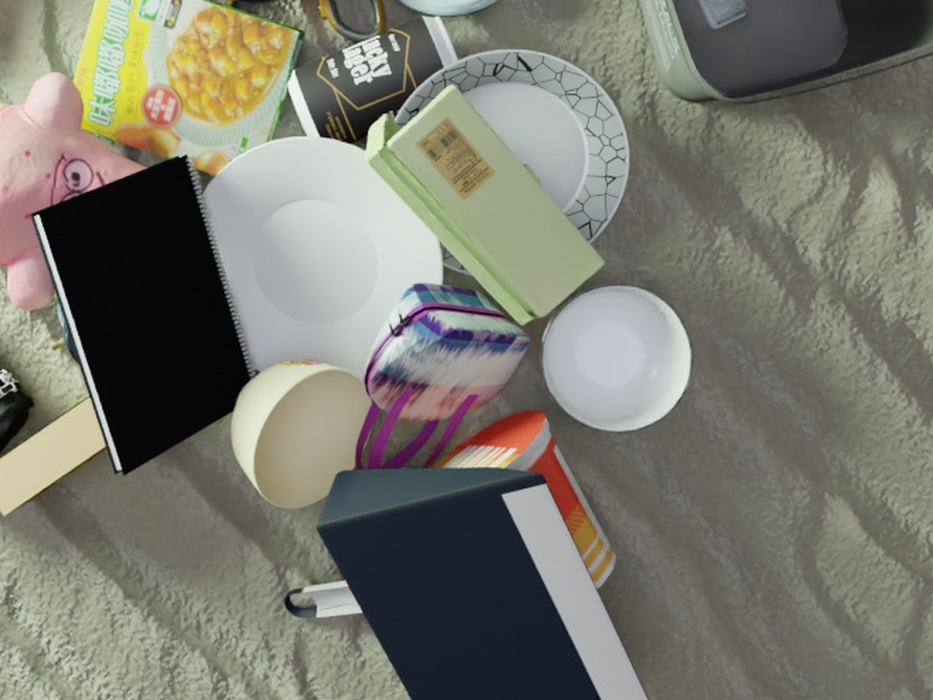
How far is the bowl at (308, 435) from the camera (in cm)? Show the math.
Edges: (299, 361), (299, 509)
Real span ≈ 11.6 cm
Apparent span = 509 - 361 = 148 px
Focal length ≈ 1300 px
Depth = focal length * real span / apparent span = 1300 * 11.6 / 148 = 101.9 cm
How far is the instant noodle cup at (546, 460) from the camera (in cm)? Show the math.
Edges: (452, 450), (612, 573)
Real span ≈ 15.5 cm
Apparent span = sqrt((612 - 452)^2 + (573 - 450)^2) = 202 px
Depth = focal length * real span / apparent span = 1300 * 15.5 / 202 = 99.8 cm
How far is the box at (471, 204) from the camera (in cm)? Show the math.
Edges: (387, 113), (557, 308)
Real span ≈ 19.6 cm
Apparent span = sqrt((557 - 387)^2 + (308 - 113)^2) = 259 px
Depth = focal length * real span / apparent span = 1300 * 19.6 / 259 = 98.4 cm
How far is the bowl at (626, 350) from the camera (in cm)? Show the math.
Edges: (541, 358), (692, 358)
Real span ≈ 11.7 cm
Apparent span = 692 - 541 = 151 px
Depth = focal length * real span / apparent span = 1300 * 11.7 / 151 = 100.7 cm
